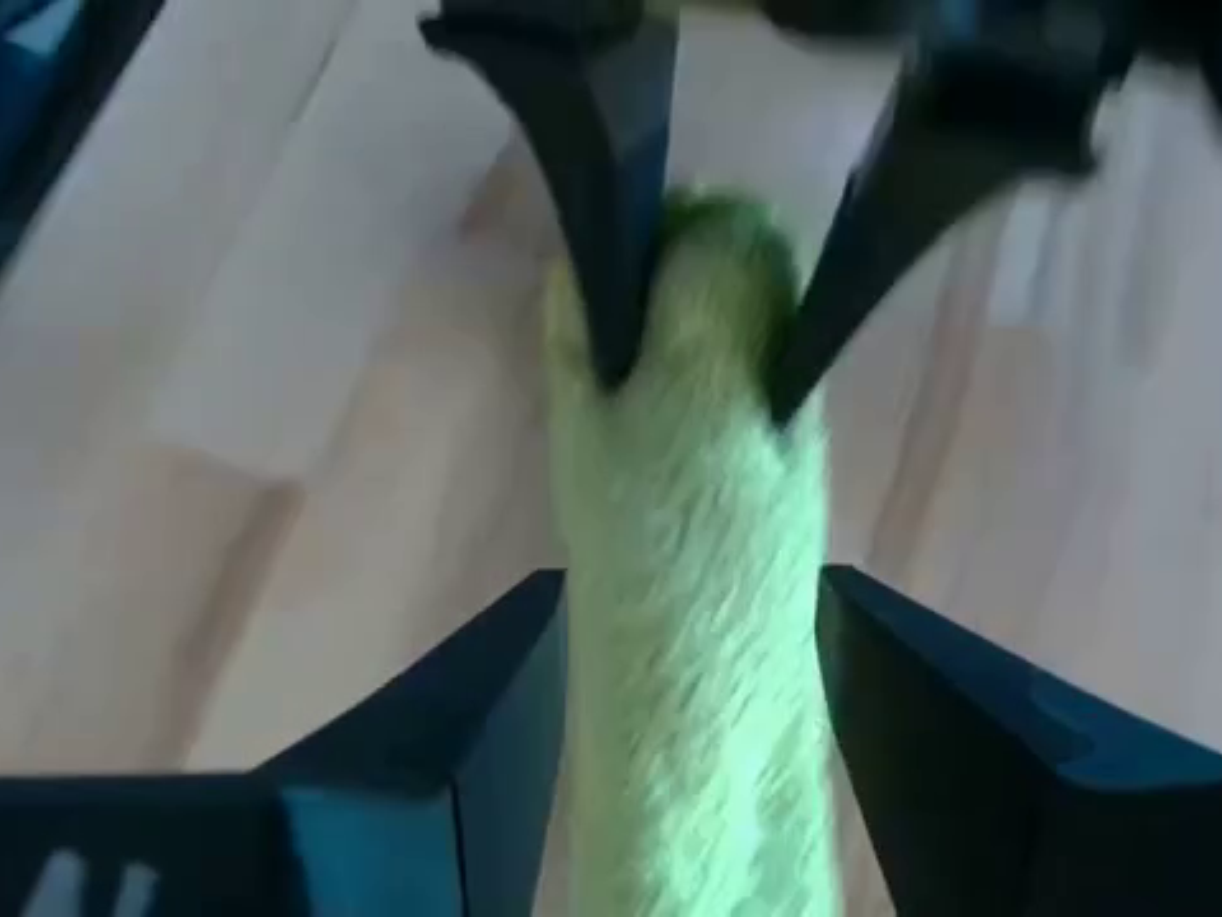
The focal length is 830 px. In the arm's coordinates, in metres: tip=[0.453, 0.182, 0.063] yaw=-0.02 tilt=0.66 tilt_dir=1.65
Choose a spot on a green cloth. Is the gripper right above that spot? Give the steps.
Green cloth: at (691, 492)
Going straight down, the gripper lands at: (686, 633)
Offset right in the image ≈ 0.000 m
Offset up in the image ≈ 0.026 m
Image right, in the arm's axes = (cos(yaw), sin(yaw)) = (cos(-0.02), sin(-0.02)) = (1.000, -0.020)
Image up, in the arm's axes = (-sin(yaw), cos(yaw)) = (0.020, 1.000)
Move = offset right × image right + offset up × image up = 0.000 × (1.000, -0.020) + 0.026 × (0.020, 1.000) = (0.001, 0.026) m
Target = tip + move = (0.453, 0.182) + (0.001, 0.026) = (0.454, 0.208) m
Length of the move = √(0.001² + 0.026²) = 0.026 m
Lined up (within 0.02 m)? 0.026 ≥ 0.02, so no
